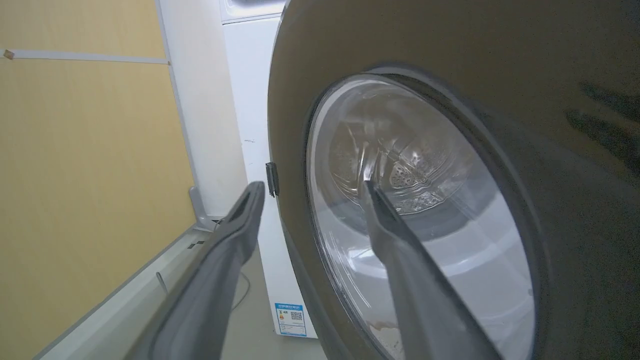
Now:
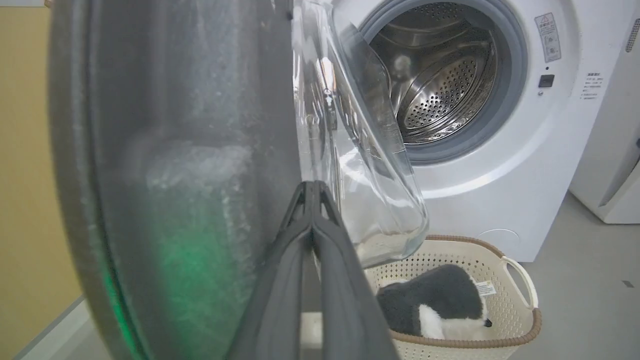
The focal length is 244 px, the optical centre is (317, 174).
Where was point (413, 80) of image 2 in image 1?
[394, 141]
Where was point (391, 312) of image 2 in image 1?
out of view
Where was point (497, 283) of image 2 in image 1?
out of view
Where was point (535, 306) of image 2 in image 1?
out of view
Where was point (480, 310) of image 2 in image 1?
out of view
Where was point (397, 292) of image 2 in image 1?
out of view
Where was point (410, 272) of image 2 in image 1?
out of view
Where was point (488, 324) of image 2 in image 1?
out of view
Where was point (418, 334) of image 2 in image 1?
out of view
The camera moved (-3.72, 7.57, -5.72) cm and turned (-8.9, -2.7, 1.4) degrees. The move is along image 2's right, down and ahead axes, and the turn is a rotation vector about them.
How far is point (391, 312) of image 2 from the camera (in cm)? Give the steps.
Same point in image 1: out of view, so can't triangulate
Depth by eye: about 48.2 cm
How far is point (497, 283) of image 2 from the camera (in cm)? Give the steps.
Same point in image 1: out of view, so can't triangulate
Depth by eye: about 49.0 cm
